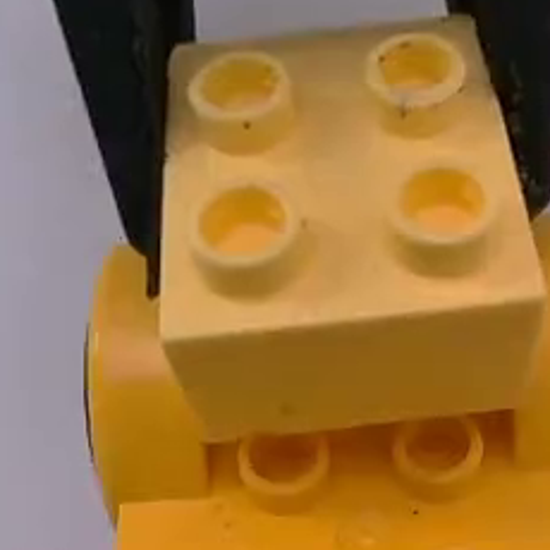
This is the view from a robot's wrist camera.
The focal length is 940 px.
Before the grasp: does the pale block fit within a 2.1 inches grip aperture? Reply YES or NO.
YES
